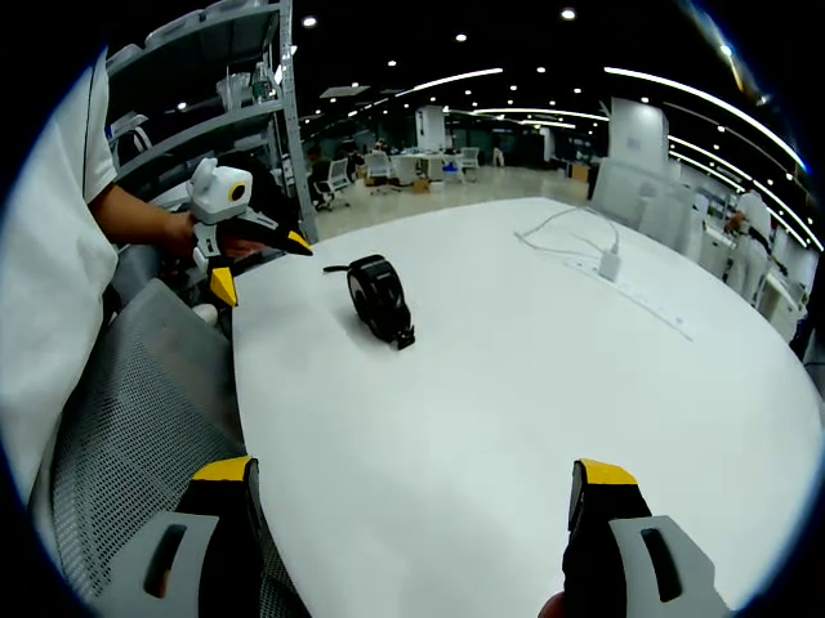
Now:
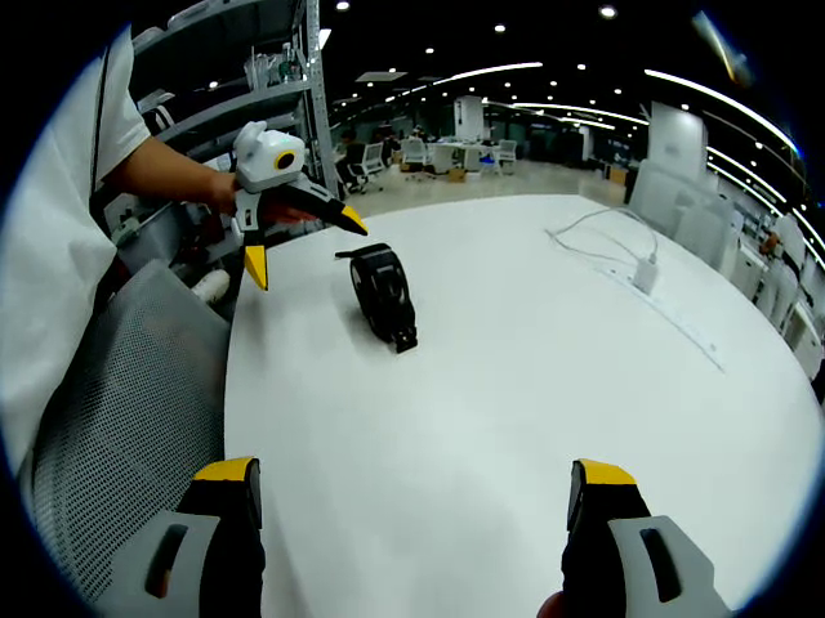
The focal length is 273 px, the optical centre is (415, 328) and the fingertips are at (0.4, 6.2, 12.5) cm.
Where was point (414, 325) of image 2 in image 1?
[411, 324]
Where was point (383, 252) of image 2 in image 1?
[379, 263]
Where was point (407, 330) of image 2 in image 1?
[405, 328]
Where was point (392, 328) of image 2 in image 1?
[392, 329]
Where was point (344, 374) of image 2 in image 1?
[347, 375]
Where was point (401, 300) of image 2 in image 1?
[398, 304]
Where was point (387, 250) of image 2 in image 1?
[382, 260]
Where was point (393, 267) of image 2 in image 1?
[390, 274]
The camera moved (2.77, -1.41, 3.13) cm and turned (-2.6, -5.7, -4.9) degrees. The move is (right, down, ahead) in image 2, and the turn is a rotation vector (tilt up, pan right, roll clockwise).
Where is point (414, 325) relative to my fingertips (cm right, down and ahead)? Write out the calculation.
Match in image 1: (411, 324)
Lens distortion: small
With the camera's turn undone = (411, 324) rotated by (2.6, 5.7, 4.9) degrees = (439, 312)
Shift in x = 439 − 414 = 25 px
Pixels from centre = 439 − 415 = 24 px
Depth = (focal length × move right − pixels from centre × move ahead) ÷ shift = (273 × 2.77 − 24 × 3.13) ÷ 25 = (756.21 − 75.12) ÷ 25 = 681.09 ÷ 25 = 27.2 cm
Right of the camera = (x − centre x) × depth ÷ focal length = (414 − 415) × 27.2 ÷ 273 = -0.1 cm
Down from the camera = (y − centre y) × depth ÷ focal length = (325 − 328) × 27.2 ÷ 273 = -0.3 cm
Offset = (right, down, depth) − fingertips = (-0.1, -0.3, 27.2) − (0.4, 6.2, 12.5) = (-0.5, -6.5, 14.7) cm
Would closing now pinch that exact spot? no
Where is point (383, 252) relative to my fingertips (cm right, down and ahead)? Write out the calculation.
Match in image 1: (379, 263)
Lens distortion: small
With the camera's turn undone = (379, 263) rotated by (2.6, 5.7, 4.9) degrees = (412, 249)
Shift in x = 412 − 383 = 29 px
Pixels from centre = 412 − 415 = -3 px
Depth = (focal length × move right − pixels from centre × move ahead) ÷ shift = (273 × 2.77 − (-3) × 3.13) ÷ 29 = (756.21 − (-9.39)) ÷ 29 = 765.6 ÷ 29 = 26.4 cm
Right of the camera ≈ -3.2 cm
Down from the camera ≈ -7.5 cm
Offset = (right, down, depth) − fingertips = (-3.2, -7.5, 26.4) − (0.4, 6.2, 12.5) = (-3.6, -13.7, 13.9) cm
Would closing now pinch that exact spot? no
